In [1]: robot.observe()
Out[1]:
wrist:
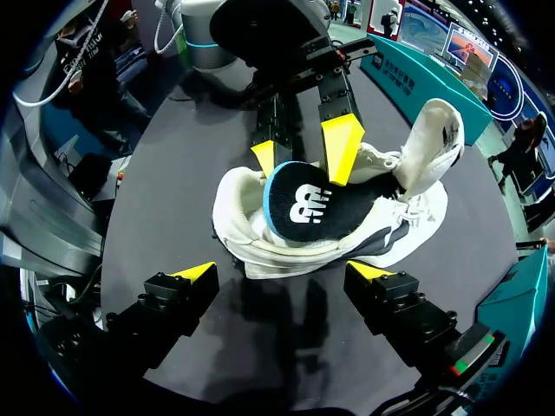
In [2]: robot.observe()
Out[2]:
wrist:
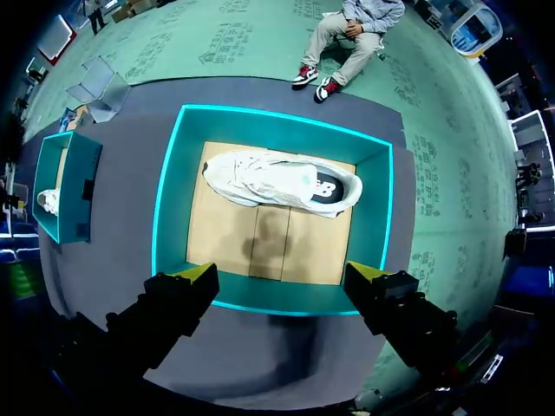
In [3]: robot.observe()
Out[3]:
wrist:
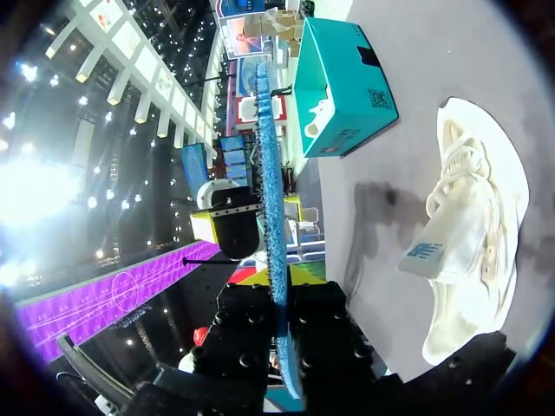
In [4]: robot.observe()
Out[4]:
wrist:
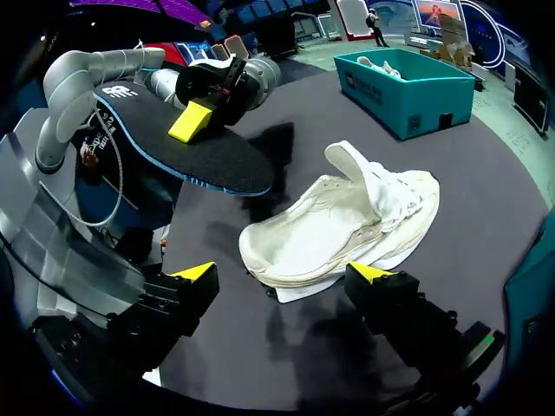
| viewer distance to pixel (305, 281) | 6.8 inches |
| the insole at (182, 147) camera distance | 5.2 inches |
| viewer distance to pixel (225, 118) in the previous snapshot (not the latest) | 315.5 inches |
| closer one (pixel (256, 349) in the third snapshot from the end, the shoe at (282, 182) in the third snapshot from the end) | the shoe at (282, 182) in the third snapshot from the end |
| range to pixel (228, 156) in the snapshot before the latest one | 296.3 inches |
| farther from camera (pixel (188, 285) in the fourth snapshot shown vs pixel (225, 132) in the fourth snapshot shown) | pixel (225, 132) in the fourth snapshot shown |
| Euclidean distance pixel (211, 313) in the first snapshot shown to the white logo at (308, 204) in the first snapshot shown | 6.4 inches |
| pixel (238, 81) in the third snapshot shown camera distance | 261.6 inches |
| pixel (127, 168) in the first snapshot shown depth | 10.6 inches |
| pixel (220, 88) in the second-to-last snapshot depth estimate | 302.6 inches |
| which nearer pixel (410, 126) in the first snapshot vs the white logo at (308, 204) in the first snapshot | the white logo at (308, 204) in the first snapshot |
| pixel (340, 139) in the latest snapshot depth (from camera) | 15.6 inches |
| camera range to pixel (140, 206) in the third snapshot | 199.9 inches |
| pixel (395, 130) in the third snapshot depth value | 11.7 inches |
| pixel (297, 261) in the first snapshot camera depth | 5.0 inches |
